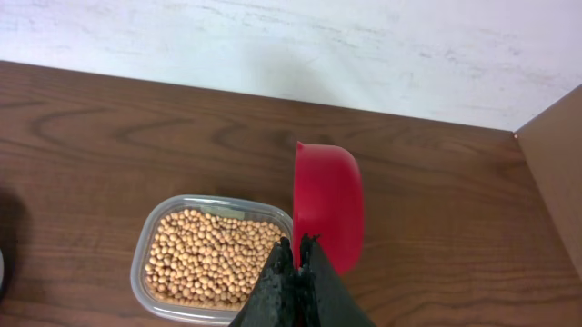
Check which of the white wall seen at [274, 45] and the surface at [45, 215] is farther from the camera.
The white wall seen at [274, 45]
Guess how far the surface at [550, 200] is from the lens.
518 mm
For this photo, is the surface at [80, 185] or the surface at [261, 284] closer to the camera?
The surface at [261, 284]
What is the depth value of the surface at [81, 38]?
397 mm
What is the distance between the camera and the surface at [58, 155]?
379 mm
